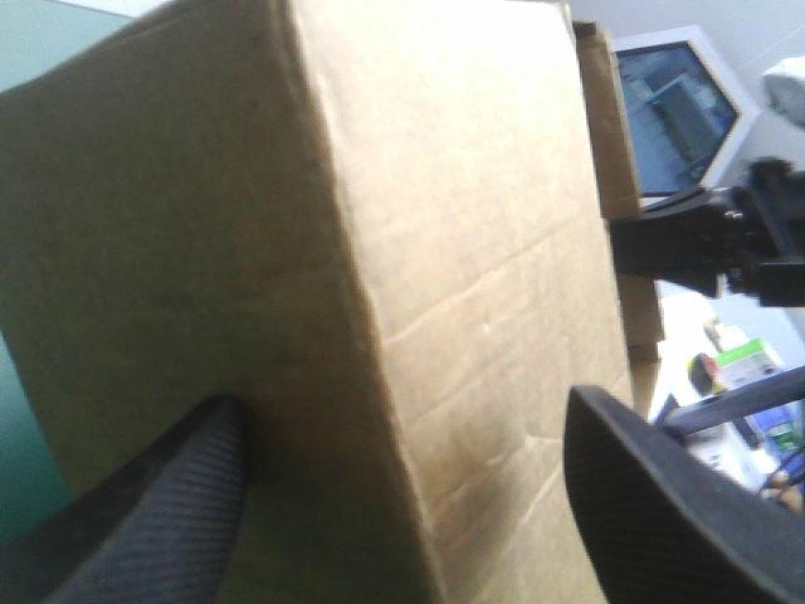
To face the box at [320, 210] head-on, the hand should translate 14 millimetres left and 47 millimetres up.
The camera sees the box at [320, 210] at a depth of 97 millimetres.
